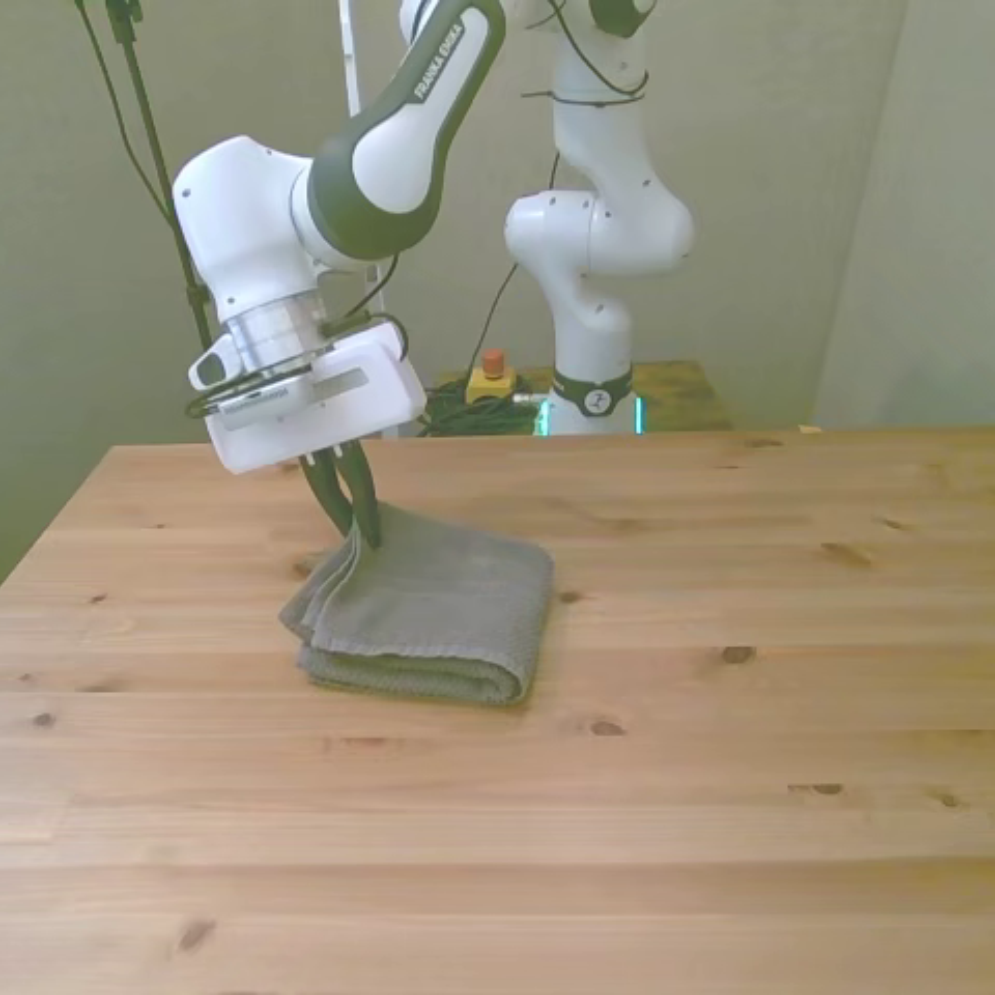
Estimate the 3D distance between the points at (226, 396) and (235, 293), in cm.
9.6
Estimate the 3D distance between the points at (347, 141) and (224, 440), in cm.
27.9
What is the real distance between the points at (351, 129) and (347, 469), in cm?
26.9
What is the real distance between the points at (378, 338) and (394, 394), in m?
0.046
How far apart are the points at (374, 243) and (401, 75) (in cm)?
12.9
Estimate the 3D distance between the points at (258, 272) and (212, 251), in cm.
3.7
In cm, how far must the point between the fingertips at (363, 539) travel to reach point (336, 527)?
2.7
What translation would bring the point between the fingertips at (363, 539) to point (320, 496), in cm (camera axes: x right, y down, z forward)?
-3.7, -3.9, -1.5
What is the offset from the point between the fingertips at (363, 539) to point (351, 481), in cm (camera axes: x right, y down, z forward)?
-0.7, -5.2, -3.0
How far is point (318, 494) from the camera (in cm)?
72.4
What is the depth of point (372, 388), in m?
0.664
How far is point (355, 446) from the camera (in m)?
0.700
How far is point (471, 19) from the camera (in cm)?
65.1
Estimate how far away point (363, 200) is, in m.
0.589
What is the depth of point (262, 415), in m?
0.705
